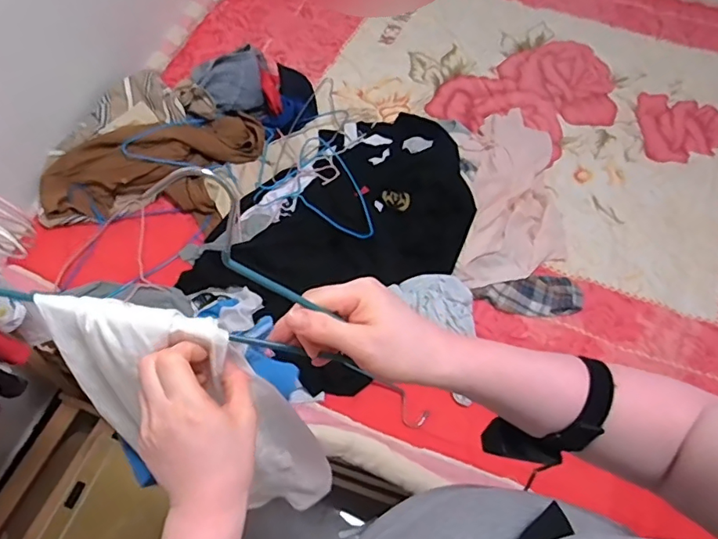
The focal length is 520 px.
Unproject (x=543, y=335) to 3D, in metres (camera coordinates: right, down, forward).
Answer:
(0.401, 0.144, 1.135)

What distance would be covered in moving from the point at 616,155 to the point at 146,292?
1.200 metres

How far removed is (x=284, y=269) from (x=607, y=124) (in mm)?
1032

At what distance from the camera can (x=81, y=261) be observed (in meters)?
1.144

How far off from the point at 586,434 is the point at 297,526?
1162mm

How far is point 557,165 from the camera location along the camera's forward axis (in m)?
1.367

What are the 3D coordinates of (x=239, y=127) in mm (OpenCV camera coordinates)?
(-289, -344, 1271)

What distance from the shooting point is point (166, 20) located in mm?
1455

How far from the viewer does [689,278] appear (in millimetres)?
1186

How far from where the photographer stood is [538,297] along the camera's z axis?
117.4 cm

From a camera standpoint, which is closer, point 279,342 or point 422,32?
point 279,342

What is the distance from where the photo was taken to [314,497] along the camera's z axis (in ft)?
2.041

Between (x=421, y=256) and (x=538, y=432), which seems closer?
(x=538, y=432)

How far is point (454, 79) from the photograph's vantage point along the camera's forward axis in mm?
1512

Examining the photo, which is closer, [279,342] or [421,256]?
[279,342]

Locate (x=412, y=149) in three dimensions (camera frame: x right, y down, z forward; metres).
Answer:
(0.129, -0.290, 1.267)

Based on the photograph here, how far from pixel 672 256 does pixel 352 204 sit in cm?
74.5

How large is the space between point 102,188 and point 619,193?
1233mm

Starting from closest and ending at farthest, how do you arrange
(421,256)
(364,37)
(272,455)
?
(272,455)
(421,256)
(364,37)

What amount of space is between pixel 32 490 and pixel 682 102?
201.1 centimetres

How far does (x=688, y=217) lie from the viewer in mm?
1265

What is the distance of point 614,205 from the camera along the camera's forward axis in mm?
1293

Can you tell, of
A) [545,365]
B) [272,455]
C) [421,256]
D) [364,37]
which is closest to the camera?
[545,365]
